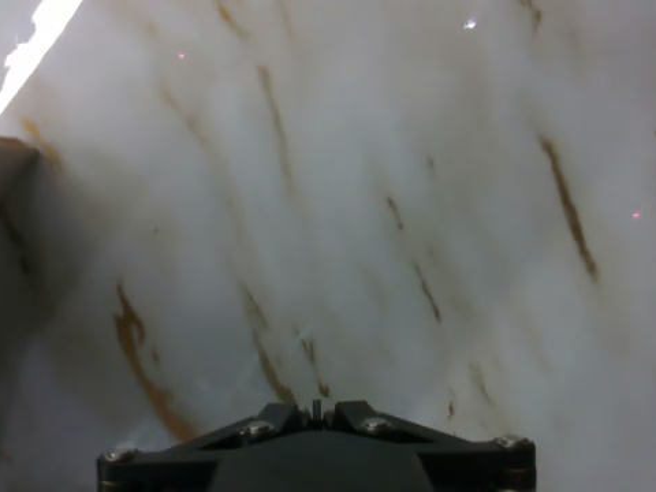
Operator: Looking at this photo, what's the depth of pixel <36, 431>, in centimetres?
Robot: 39.8 centimetres
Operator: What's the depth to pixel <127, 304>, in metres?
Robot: 0.392 metres
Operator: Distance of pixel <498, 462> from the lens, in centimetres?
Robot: 11.6 centimetres
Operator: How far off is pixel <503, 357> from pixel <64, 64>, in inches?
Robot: 13.0 inches
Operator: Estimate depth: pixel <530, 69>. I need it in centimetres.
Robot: 36.9 centimetres
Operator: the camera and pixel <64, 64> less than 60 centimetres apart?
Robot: yes
